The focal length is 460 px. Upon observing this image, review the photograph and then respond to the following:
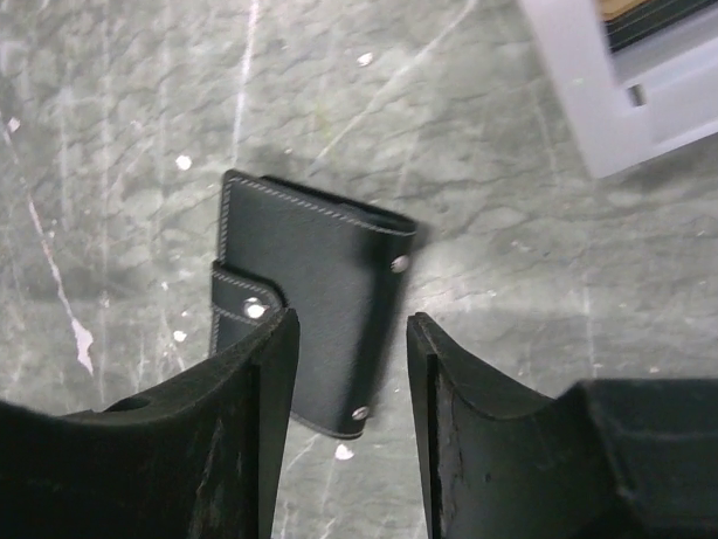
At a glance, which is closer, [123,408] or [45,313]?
[123,408]

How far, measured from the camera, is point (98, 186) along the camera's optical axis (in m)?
0.235

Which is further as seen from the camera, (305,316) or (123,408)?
(305,316)

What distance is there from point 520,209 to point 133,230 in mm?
188

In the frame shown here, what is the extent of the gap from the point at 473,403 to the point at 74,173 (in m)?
0.247

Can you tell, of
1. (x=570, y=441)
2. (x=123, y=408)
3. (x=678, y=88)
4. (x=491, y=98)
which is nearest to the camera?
(x=570, y=441)

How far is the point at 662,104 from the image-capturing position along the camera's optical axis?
100 millimetres

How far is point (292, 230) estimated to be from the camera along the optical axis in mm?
178

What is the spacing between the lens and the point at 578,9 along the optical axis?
76 millimetres

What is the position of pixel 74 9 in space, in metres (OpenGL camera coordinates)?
(-0.128, 0.116, -0.205)

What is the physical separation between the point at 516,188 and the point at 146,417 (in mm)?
136

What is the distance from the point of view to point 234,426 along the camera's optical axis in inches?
3.16

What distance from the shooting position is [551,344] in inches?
6.79

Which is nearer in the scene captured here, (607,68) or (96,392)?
(607,68)

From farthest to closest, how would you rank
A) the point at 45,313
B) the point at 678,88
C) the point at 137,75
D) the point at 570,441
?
the point at 45,313
the point at 137,75
the point at 678,88
the point at 570,441

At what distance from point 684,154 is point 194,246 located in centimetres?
20.1

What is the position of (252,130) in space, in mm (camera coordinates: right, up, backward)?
(-44, 58, -191)

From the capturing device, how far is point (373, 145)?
0.568 ft

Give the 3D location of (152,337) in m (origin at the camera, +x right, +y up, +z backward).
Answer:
(-0.115, -0.038, -0.259)

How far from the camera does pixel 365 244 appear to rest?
0.552 feet

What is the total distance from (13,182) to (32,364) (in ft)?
0.423

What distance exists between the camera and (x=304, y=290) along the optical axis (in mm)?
185

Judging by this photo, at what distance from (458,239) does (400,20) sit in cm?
7.9
